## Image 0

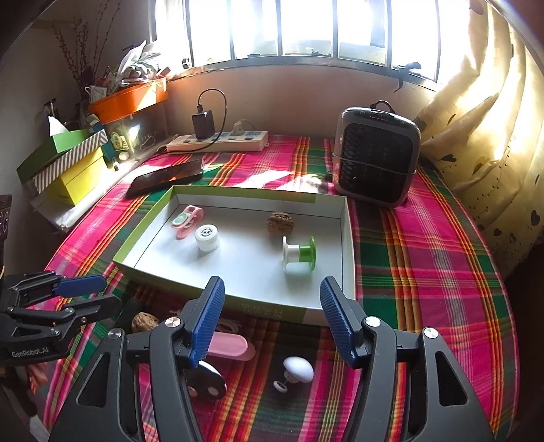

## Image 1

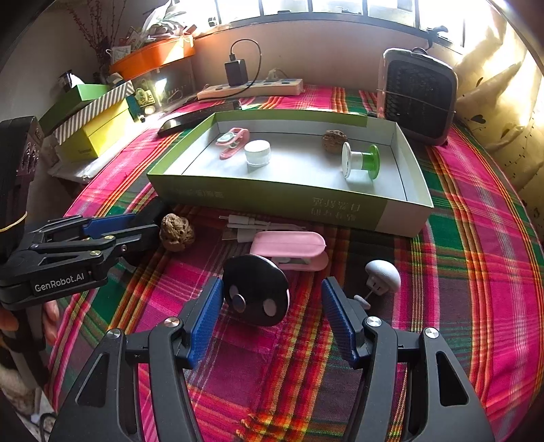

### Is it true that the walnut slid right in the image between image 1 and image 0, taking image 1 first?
yes

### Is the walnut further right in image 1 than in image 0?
no

